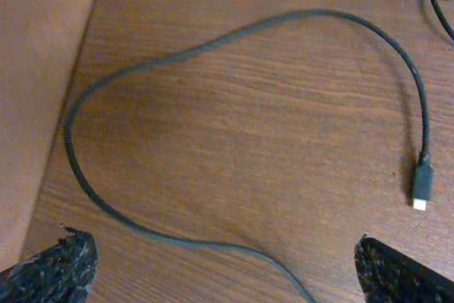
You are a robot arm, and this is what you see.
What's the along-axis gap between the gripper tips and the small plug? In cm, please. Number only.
9.7
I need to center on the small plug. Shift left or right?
right
